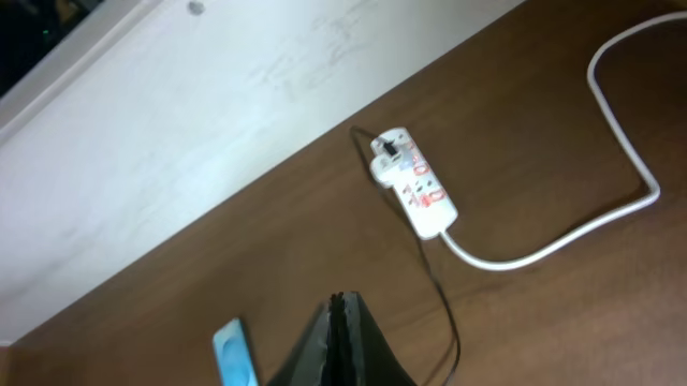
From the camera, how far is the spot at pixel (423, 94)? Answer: That's 0.665 m.
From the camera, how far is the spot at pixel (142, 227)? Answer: That's 0.771 m.
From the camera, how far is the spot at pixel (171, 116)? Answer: That's 0.589 m.
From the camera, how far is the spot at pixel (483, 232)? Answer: That's 0.506 m.
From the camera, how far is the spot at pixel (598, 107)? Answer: That's 0.507 m.
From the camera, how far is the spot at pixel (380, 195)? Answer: That's 0.614 m.
